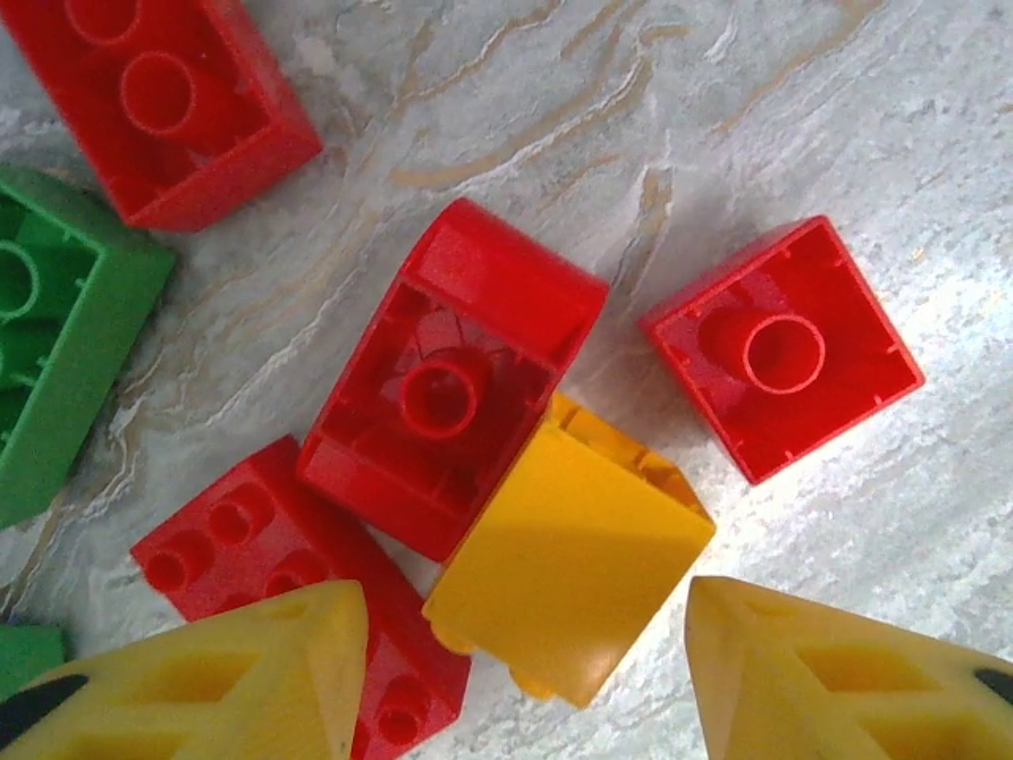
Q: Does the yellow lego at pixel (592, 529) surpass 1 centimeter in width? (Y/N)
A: Y
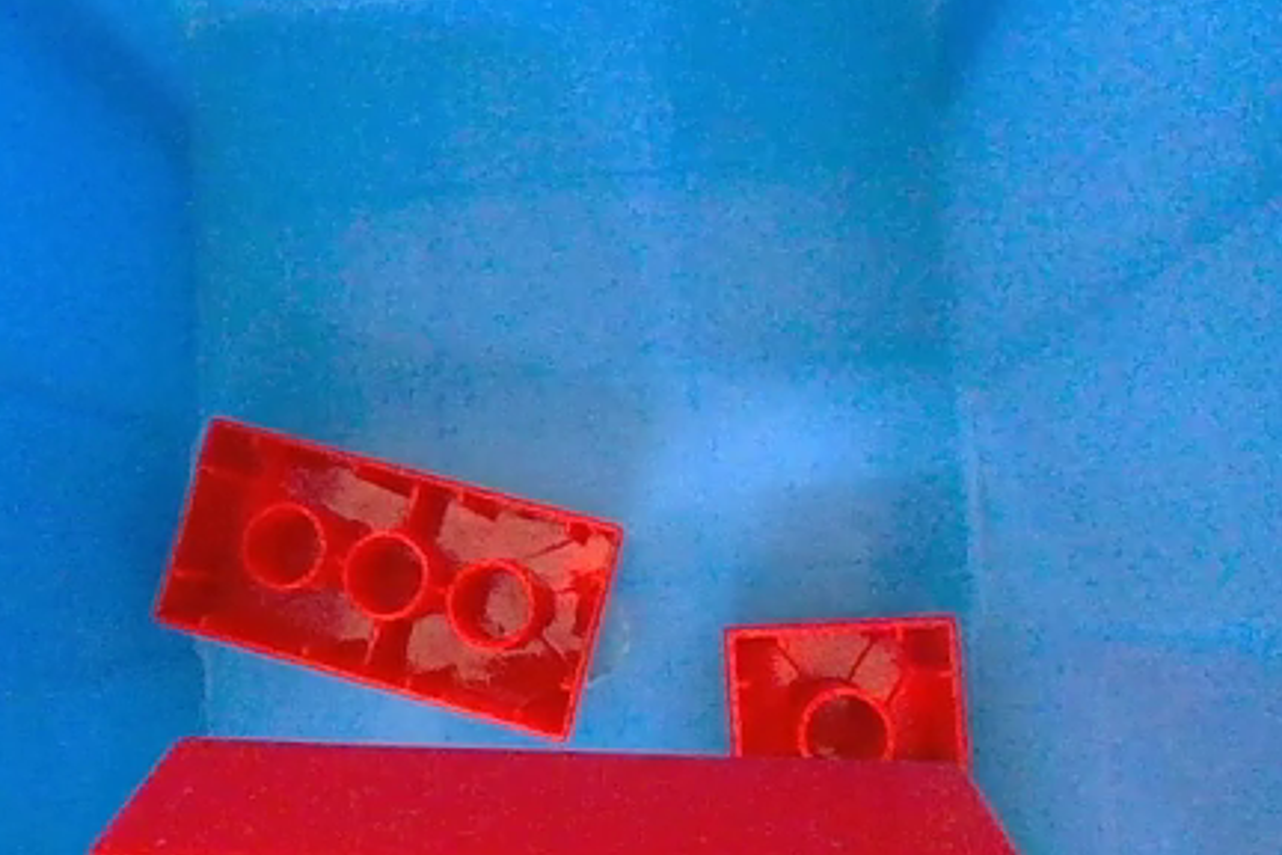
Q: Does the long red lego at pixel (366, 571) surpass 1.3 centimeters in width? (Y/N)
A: Y
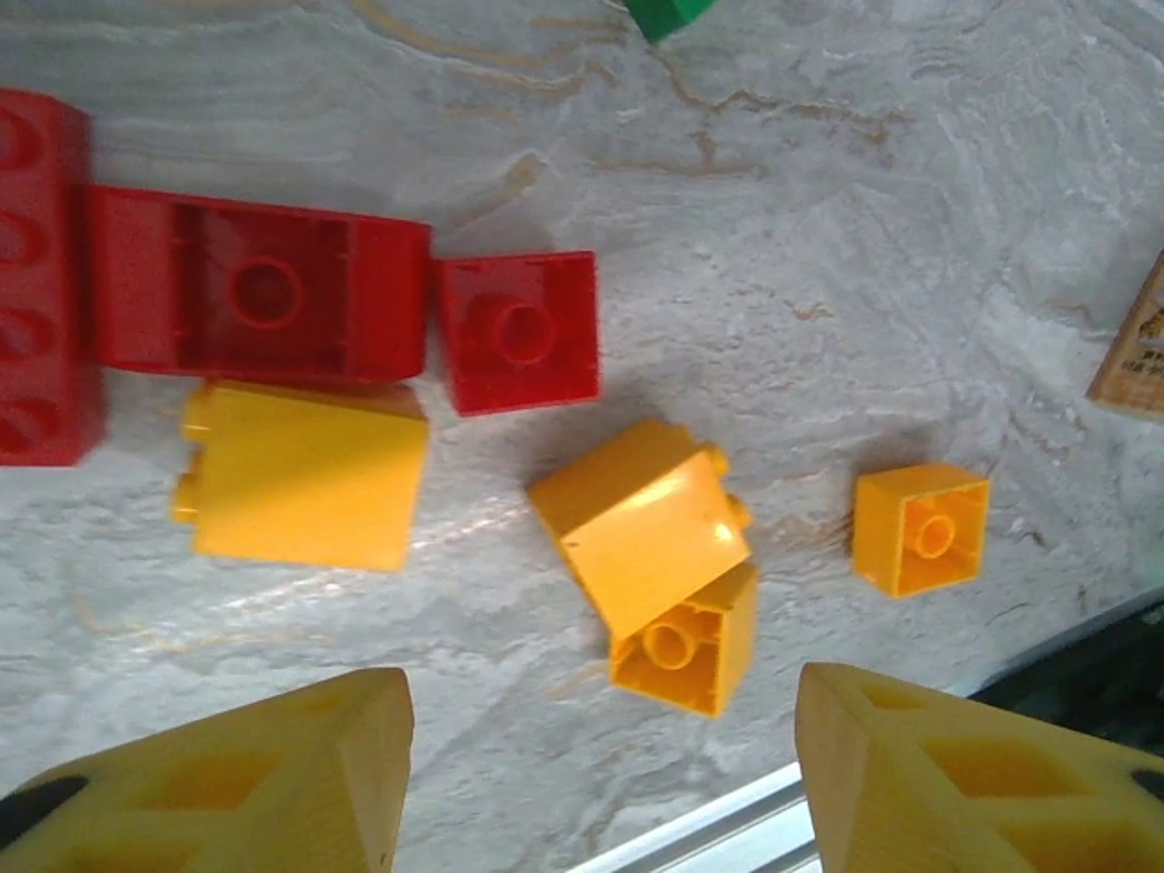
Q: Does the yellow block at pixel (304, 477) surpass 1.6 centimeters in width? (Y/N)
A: Y
